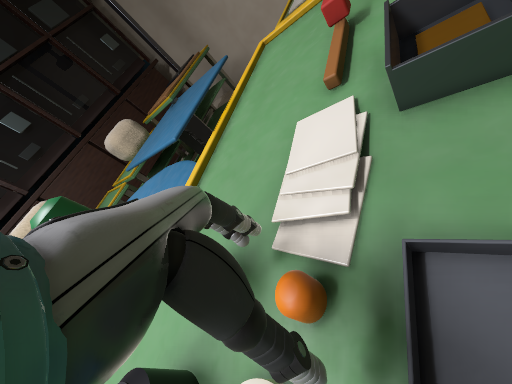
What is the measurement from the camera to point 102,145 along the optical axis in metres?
3.029

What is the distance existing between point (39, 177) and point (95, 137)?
2.644 ft

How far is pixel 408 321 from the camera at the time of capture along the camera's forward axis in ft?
0.392

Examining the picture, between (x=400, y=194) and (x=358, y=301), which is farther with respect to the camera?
(x=400, y=194)

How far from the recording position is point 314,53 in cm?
44.7

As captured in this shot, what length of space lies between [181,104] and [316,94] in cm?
178.4

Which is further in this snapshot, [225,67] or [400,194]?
[225,67]

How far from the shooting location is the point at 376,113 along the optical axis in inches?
9.66

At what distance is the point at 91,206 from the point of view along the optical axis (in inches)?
111.90

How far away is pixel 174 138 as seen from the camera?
130.1 centimetres

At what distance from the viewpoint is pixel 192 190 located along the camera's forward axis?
121 mm

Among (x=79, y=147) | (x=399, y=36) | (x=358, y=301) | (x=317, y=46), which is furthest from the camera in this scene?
(x=79, y=147)

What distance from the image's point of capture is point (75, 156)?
2.794m

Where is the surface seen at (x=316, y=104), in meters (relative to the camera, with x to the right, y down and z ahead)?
(0.096, -0.139, 0.337)

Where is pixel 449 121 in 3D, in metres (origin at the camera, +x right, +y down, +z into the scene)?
(0.169, -0.062, 0.186)

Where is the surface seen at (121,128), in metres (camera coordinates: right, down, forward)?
(-1.368, -0.646, 2.162)

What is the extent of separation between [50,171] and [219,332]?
12.726ft

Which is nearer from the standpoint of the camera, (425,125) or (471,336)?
(471,336)

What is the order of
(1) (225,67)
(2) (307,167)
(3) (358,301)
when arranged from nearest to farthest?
(3) (358,301)
(2) (307,167)
(1) (225,67)

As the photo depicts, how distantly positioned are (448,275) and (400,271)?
26mm

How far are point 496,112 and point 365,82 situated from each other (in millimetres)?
155

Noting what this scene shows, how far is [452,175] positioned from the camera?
0.532 feet

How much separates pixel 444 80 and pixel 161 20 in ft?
14.983
